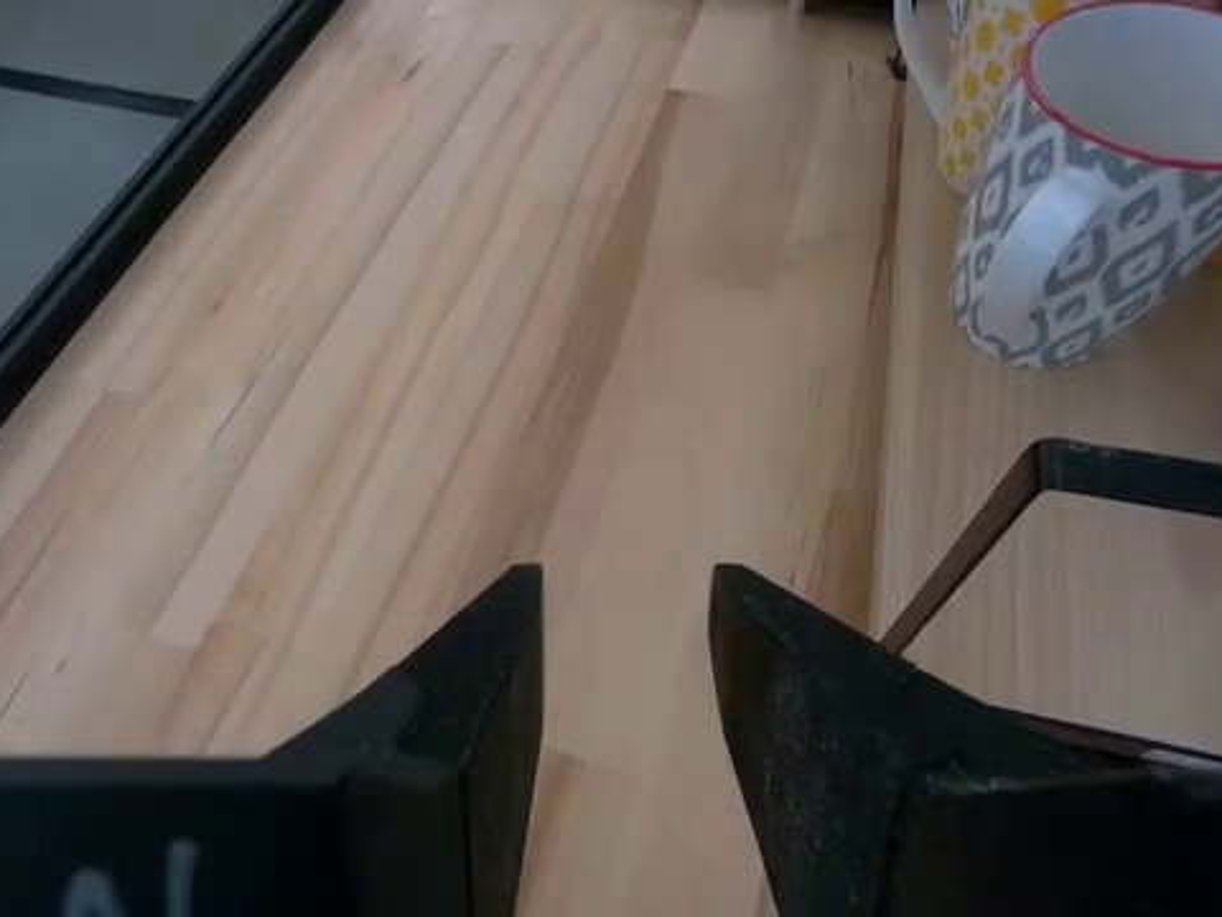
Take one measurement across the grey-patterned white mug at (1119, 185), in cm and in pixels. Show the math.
Real span ≈ 8.2 cm
Opposite edges: (1012, 92), (1203, 259)
Span in pixels = √((1203 − 1012)² + (259 − 92)²) = 254 px
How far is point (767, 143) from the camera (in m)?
0.47
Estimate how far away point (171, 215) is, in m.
0.47
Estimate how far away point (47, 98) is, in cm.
178.2
